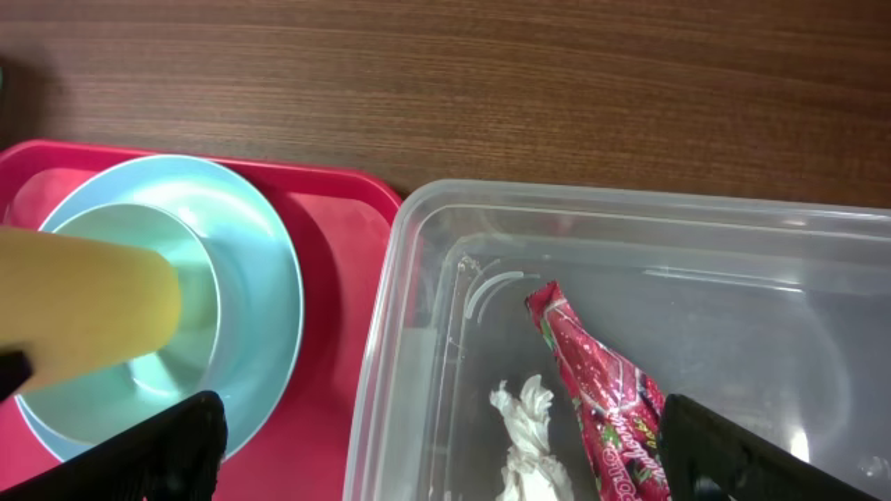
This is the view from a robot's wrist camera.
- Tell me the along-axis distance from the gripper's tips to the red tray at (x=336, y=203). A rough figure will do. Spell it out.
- One hundred eighty-one millimetres.
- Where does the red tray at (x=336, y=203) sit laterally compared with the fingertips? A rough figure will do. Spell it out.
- Sixty-three millimetres to the left.
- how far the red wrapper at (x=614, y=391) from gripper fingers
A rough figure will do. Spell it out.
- One hundred forty-eight millimetres.
